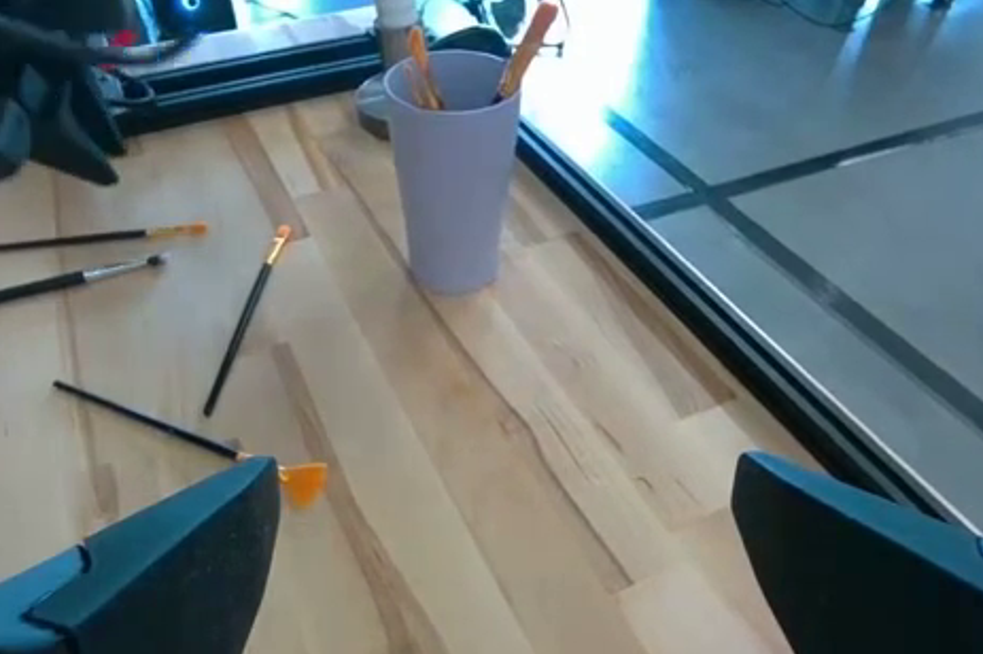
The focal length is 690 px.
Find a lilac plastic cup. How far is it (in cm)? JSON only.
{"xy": [451, 143], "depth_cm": 36.6}
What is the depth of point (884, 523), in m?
0.078
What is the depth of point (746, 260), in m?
1.832
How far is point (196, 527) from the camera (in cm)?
7.9
